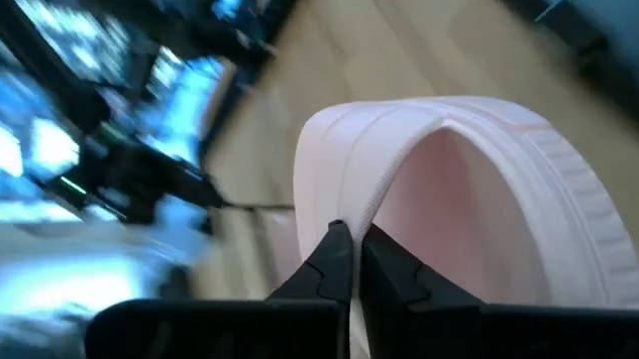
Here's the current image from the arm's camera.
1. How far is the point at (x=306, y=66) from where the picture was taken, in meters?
I'd say 0.582m.
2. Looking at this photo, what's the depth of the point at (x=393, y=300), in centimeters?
Depth: 6.2cm.
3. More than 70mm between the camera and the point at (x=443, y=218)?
Yep.
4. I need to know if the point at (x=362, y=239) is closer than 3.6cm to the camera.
Nope.
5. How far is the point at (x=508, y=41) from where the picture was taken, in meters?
That's 0.321m.
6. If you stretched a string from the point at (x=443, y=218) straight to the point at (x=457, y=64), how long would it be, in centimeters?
approx 27.5cm
